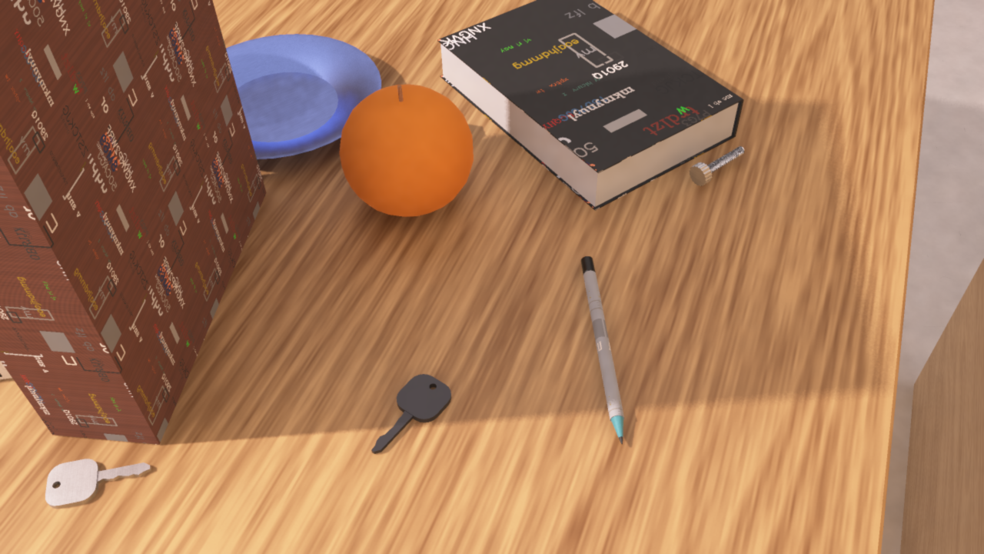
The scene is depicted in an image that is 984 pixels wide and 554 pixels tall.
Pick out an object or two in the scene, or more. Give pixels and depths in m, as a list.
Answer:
- plate (299, 90): 0.659 m
- key (417, 405): 0.468 m

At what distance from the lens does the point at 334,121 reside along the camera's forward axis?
625 millimetres

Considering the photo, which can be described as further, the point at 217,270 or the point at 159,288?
the point at 217,270

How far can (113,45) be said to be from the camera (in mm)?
388

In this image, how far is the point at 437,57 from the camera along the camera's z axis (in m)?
0.691

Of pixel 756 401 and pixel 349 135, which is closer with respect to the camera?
pixel 756 401

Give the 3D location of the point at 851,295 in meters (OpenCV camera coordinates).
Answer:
(0.208, 0.011, 0.517)

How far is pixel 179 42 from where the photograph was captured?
45.0 centimetres

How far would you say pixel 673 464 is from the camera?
44.5 centimetres

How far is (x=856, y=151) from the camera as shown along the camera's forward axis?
0.604 metres

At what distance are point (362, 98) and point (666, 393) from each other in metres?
0.310

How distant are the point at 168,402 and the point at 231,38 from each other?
36.1cm

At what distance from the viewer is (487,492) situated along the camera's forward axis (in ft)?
1.432

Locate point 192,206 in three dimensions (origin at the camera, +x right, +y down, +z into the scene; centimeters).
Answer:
(-16.0, -3.8, 47.8)

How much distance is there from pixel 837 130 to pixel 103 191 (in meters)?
0.474

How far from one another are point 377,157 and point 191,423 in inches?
7.05

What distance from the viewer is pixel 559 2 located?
681 mm

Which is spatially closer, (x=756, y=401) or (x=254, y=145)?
(x=756, y=401)
